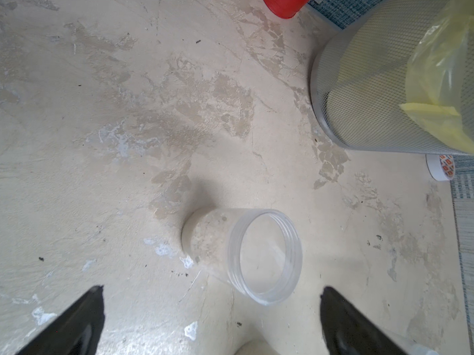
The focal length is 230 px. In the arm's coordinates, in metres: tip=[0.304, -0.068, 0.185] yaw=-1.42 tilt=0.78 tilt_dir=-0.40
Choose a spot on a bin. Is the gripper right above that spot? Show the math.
Bin: pixel (363, 97)
Going straight down, the gripper lands at: (143, 227)
Gap right in the image ≈ 0.288 m
Gap up in the image ≈ 0.162 m
Image right, in the arm's axes = (cos(yaw), sin(yaw)) = (cos(-1.42), sin(-1.42)) = (0.150, -0.989)
Image up, in the arm's axes = (-sin(yaw), cos(yaw)) = (0.989, 0.150)
Move = gap right * image right + gap up * image up = 0.288 * (0.150, -0.989) + 0.162 * (0.989, 0.150) = (0.203, -0.261) m
Target = tip + move = (0.304, -0.068) + (0.203, -0.261) = (0.507, -0.329) m
Length of the move = sqrt(0.203^2 + (-0.261)^2) = 0.331 m
Lined up (within 0.02 m)? 0.331 >= 0.02, so no
